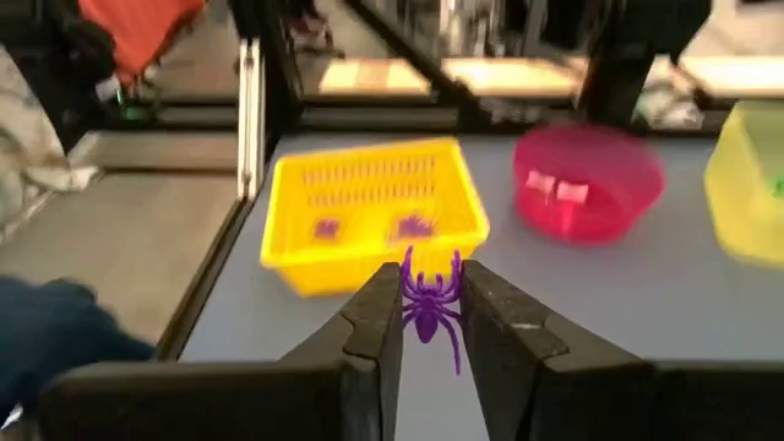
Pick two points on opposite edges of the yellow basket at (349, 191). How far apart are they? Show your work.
Physical size ~ 15.4 cm
Edges: (265, 230), (480, 204)
Size in the image = sqrt((480 - 265)**2 + (230 - 204)**2) = 217 px
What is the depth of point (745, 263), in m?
0.306
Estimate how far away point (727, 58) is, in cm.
53.7
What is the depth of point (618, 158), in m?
0.357
